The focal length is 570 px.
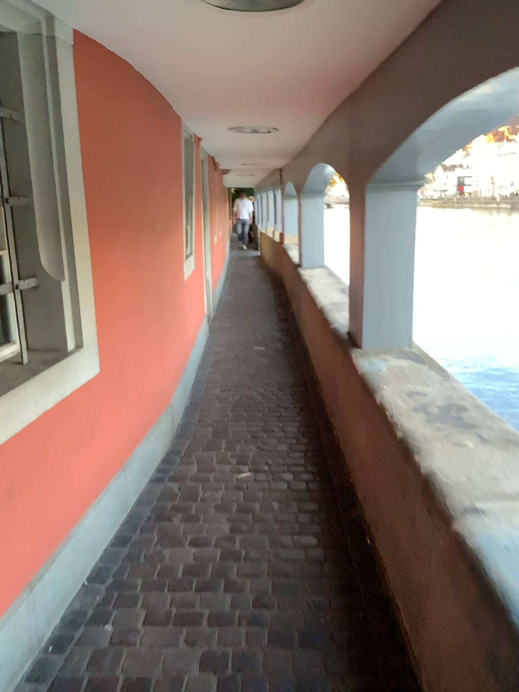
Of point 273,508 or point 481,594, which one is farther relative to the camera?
point 273,508

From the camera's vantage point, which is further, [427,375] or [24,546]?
[427,375]

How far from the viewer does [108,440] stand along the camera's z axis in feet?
7.89

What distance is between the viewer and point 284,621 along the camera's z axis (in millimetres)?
1933

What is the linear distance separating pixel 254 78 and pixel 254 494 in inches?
77.4

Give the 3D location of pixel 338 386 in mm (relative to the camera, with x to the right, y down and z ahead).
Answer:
(409, 248, 2949)

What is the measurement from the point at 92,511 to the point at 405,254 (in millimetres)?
1937

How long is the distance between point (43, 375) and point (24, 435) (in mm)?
198

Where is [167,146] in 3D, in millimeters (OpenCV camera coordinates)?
(-484, -1026, 3059)

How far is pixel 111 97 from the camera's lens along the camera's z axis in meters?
2.33

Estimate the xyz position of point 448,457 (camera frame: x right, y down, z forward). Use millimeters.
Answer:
(590, 367, 1778)

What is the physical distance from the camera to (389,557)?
6.69 ft

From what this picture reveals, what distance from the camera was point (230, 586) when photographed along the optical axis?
2.11 m

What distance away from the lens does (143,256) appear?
9.07 ft

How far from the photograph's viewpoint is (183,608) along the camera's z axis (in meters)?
2.01

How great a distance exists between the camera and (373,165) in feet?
8.75

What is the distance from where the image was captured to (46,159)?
6.48ft

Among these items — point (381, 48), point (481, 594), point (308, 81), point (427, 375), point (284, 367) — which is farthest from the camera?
point (284, 367)

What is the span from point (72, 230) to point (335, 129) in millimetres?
1818

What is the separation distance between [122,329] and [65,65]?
108cm

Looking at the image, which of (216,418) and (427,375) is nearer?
(427,375)

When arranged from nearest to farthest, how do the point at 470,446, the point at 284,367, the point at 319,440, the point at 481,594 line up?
the point at 481,594, the point at 470,446, the point at 319,440, the point at 284,367

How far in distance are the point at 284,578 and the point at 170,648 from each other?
51cm
